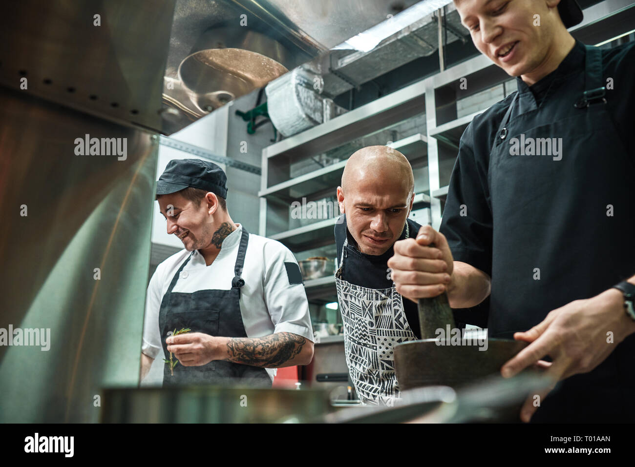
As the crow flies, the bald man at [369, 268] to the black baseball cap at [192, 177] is 0.7 meters.
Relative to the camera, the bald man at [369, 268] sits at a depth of 2.0 meters.
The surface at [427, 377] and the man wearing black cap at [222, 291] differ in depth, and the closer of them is the surface at [427, 377].
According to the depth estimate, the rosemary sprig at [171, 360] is 2.3 meters from the camera.
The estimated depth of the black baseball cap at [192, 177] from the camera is 2.4 meters.
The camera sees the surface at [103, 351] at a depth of 1.6 meters.
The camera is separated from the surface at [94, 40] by 1.5 meters.
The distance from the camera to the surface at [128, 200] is 1.7 meters.
